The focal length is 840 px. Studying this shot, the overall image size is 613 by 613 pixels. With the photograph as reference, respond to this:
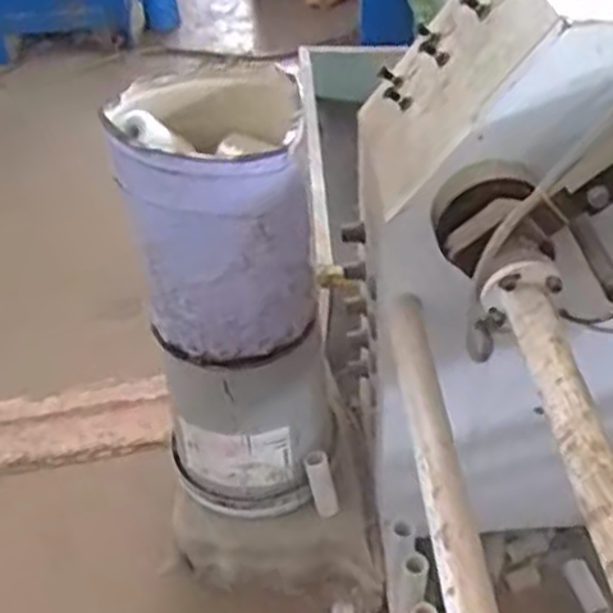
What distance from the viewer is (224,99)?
51.71 inches

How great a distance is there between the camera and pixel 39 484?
189.6 centimetres

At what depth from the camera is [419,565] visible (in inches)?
53.64

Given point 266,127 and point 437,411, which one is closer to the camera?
point 437,411

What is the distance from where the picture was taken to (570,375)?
849 millimetres

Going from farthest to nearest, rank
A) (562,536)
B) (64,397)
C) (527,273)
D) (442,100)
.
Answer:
(64,397) → (562,536) → (442,100) → (527,273)

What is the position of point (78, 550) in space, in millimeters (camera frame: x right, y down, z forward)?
(-502, 539, 1830)

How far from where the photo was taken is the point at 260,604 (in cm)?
164.4

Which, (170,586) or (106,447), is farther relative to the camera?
(106,447)

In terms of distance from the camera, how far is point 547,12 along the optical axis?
98.8 cm

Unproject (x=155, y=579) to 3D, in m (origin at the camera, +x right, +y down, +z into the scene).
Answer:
(-0.316, 0.570, 1.743)

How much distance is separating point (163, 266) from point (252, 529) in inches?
25.20

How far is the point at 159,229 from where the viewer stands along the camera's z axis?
1195mm

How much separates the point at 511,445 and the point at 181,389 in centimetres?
56.3

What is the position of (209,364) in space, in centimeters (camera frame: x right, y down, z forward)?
(-15.3, 9.1, 131.8)

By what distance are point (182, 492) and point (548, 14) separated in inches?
43.21

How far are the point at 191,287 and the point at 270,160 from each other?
0.840 feet

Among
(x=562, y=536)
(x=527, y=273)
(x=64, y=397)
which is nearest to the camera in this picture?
(x=527, y=273)

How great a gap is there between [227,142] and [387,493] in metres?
0.710

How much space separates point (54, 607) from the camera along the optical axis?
1850 mm

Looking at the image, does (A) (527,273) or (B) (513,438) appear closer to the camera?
(A) (527,273)

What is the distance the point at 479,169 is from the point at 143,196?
1.489ft

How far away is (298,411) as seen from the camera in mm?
1449
